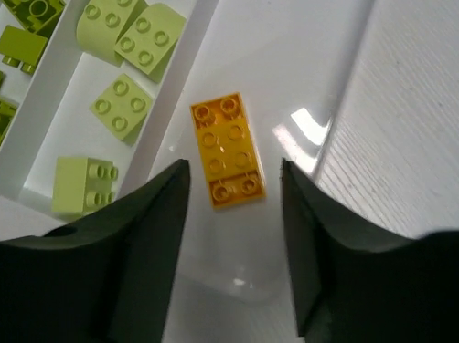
**Along its longest axis, how long is the lime brick at 146,46? Measure in centimetres. Roughly is fine.**
4

**Figure out the length of the orange lego at 224,138. Measure in centimetres. Roughly is fine.**
6

**Could you tell me the width of the orange lego at 224,138? Measure in centimetres. Roughly is fine.**
3

**Estimate the true distance between the orange lego at 224,138 and the lime green lego at 114,5. Measure in centimetres. Roughly is fine.**
12

**depth from camera for the lime brick at 146,46
Measure in centimetres. Roughly is fine.**
23

**What's the camera's distance to the orange lego at 224,138? Measure in centimetres. Roughly is fine.**
21

**Tell me if the lime brick at 146,46 is wider than 2 centimeters.**
yes

